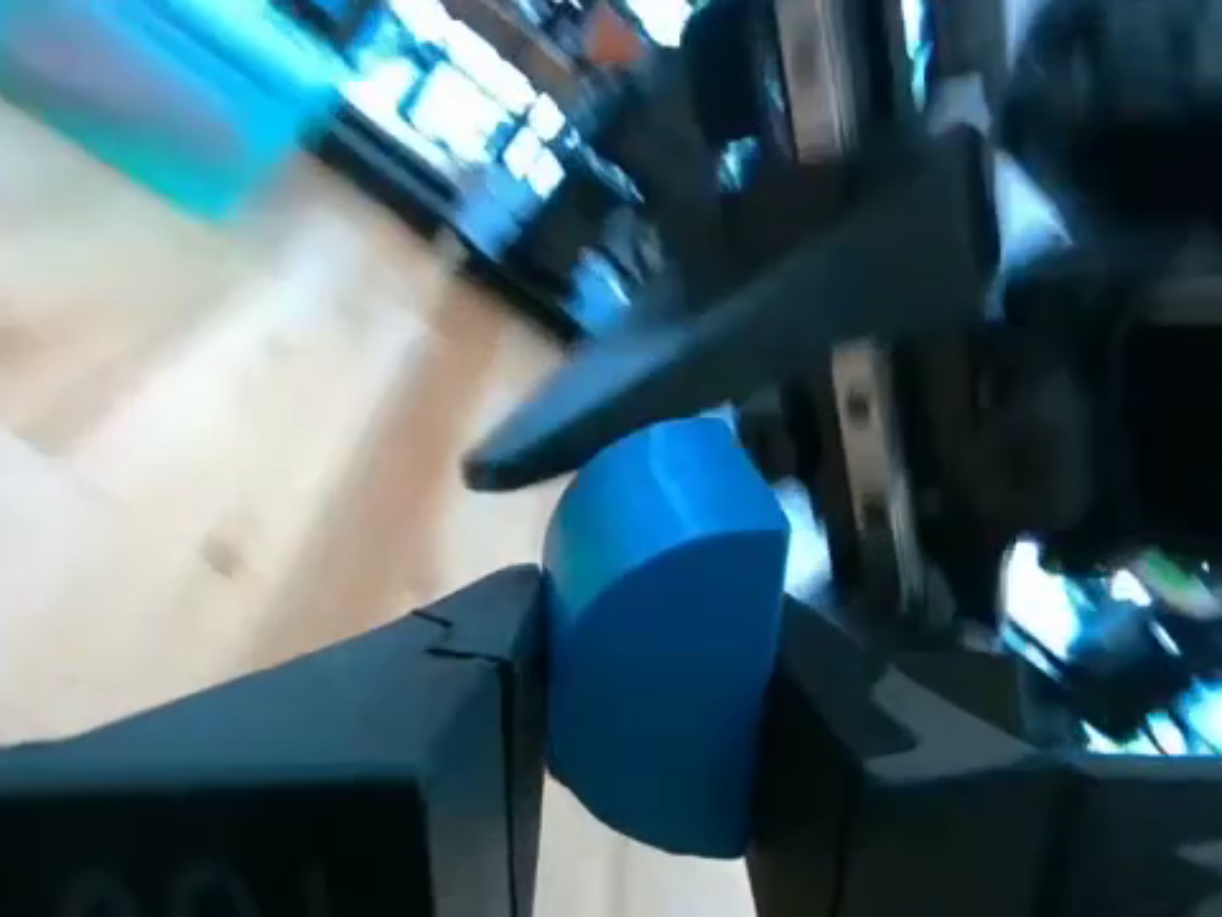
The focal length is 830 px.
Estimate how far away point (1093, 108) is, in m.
0.19
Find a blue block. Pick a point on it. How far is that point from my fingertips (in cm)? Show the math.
Where the fingertips would meet: at (621, 611), depth: about 11.0 cm
Blue block: at (663, 632), depth: about 7.6 cm
Ahead = object depth - fingertip depth = 7.6 - 11.0 = -3.4 cm
Right of the fingertips: about 0.1 cm
Down from the fingertips: about -0.4 cm
Straight-line distance = sqrt(ahead^2 + right^2 + down^2) = sqrt((-3.4)^2 + 0.1^2 + (-0.4)^2) = 3.4 cm
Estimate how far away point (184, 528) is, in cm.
23.7
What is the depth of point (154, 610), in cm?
21.2
